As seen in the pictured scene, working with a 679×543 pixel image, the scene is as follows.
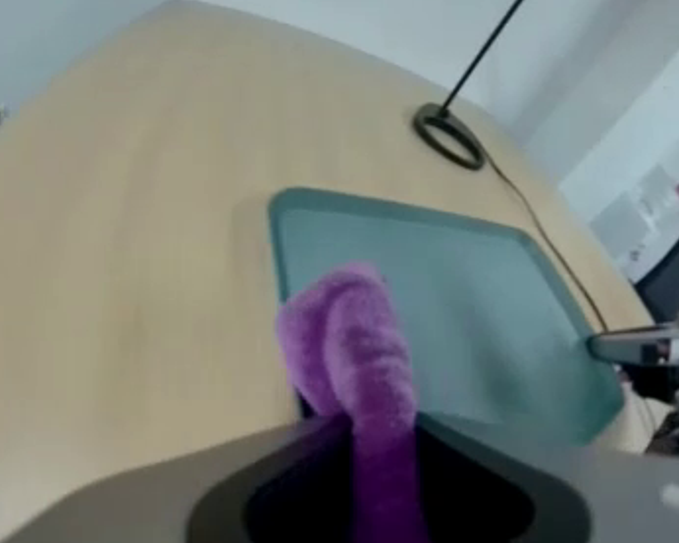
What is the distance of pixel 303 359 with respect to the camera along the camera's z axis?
0.378 feet

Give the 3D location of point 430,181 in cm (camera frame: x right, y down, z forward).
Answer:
(11.4, -11.4, 35.2)

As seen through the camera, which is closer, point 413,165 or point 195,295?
point 195,295

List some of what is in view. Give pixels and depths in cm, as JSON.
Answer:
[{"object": "purple cloth", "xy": [360, 402], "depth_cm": 10.1}]

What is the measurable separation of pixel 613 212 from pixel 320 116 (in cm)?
157.1

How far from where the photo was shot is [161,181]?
19.6 cm

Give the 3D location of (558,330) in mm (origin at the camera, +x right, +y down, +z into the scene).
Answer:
(232, 64, 266)

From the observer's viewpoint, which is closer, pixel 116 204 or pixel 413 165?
pixel 116 204

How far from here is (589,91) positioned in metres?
0.73

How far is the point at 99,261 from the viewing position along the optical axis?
5.77 inches

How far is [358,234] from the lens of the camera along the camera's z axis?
0.24 metres

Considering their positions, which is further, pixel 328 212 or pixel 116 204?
pixel 328 212

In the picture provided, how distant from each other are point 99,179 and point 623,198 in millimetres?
1812

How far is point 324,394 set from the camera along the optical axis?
11.3 cm

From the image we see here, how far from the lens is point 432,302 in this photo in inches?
8.68

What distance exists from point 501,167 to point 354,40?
0.49m

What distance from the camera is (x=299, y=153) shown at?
277mm

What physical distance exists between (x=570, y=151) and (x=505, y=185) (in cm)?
67.5
